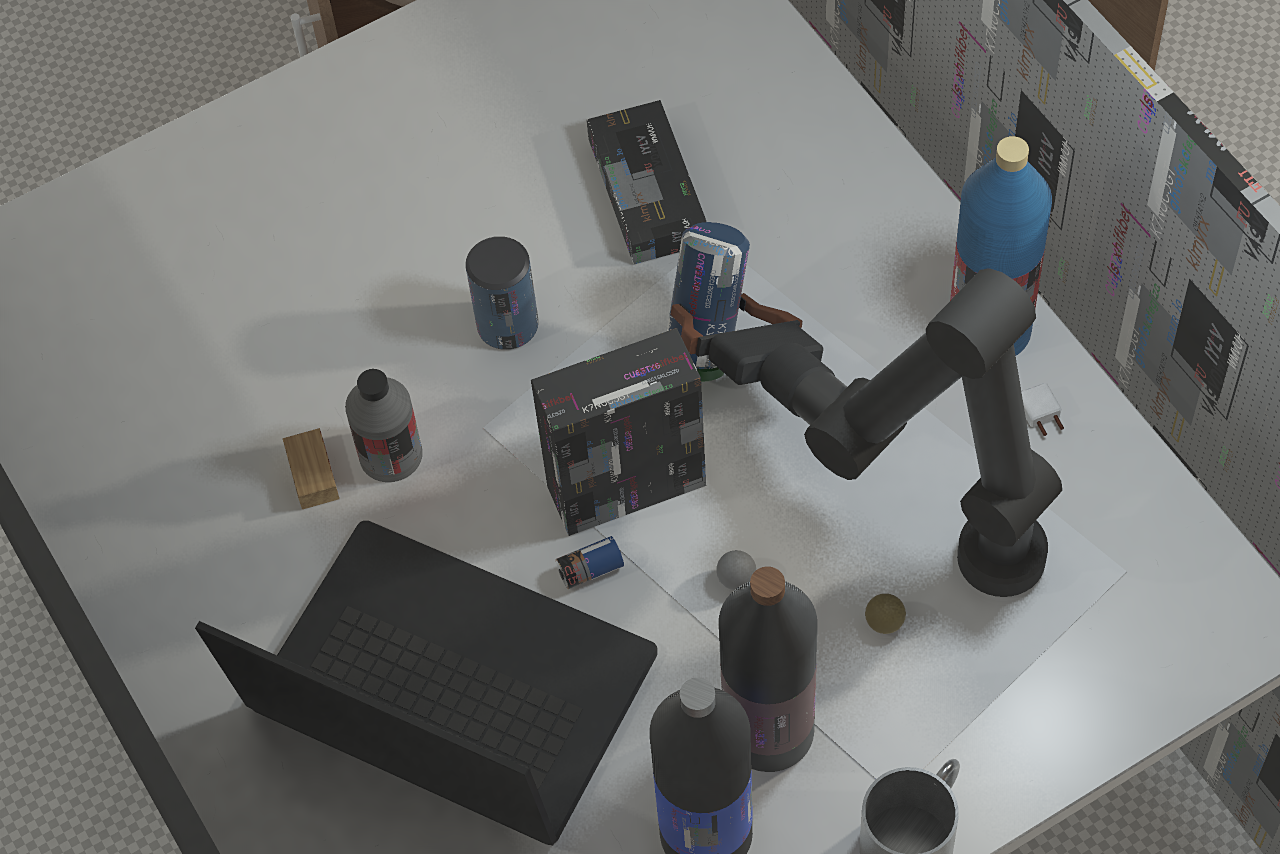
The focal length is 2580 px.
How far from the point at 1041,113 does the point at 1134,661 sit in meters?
0.589

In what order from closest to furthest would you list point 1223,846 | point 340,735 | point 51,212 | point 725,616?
point 725,616 → point 340,735 → point 51,212 → point 1223,846

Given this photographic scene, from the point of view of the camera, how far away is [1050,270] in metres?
2.866

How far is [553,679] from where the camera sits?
251.4 centimetres

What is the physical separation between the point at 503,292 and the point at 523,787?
0.574m

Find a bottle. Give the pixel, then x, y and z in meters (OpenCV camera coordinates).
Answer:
(1004,222), at (0.351, -0.197, 2.484)

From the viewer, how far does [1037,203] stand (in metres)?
2.485

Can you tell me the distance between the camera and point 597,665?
252.0cm

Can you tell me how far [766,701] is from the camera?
2328 millimetres

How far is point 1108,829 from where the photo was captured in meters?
3.176

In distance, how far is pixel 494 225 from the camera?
2809mm

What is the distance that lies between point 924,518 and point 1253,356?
36.1 centimetres

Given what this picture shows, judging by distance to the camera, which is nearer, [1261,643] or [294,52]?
[1261,643]

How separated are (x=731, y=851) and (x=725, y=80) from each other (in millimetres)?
936

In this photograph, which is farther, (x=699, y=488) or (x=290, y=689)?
(x=699, y=488)

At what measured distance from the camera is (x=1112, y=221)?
266.9 centimetres

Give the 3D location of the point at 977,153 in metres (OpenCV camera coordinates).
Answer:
(0.378, -0.306, 2.886)

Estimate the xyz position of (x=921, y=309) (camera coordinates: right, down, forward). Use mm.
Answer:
(298, -124, 2728)
